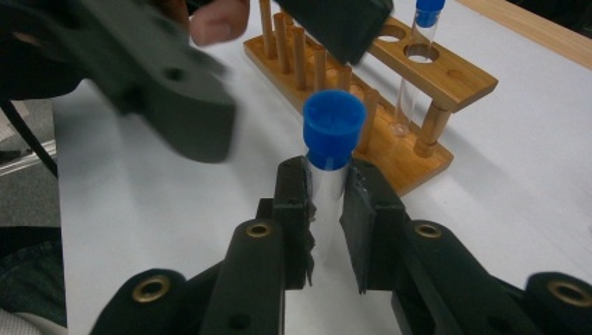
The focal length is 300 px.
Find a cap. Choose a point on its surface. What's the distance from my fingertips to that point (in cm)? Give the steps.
Where the fingertips would meet: pixel (319, 184), depth ≈ 11.2 cm
Cap: pixel (334, 129), depth ≈ 6.7 cm
Forward = object depth - fingertip depth = 6.7 - 11.2 = -4.5 cm
Right of the fingertips ≈ 0.0 cm
Down from the fingertips ≈ -1.5 cm
Distance = √(forward² + right² + down²) = √((-4.5)² + 0.0² + (-1.5)²) = 4.7 cm
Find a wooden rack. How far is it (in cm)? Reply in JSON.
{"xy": [413, 70], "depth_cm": 18.6}
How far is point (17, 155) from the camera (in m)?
1.127
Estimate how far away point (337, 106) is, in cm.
6.9
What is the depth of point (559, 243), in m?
0.204
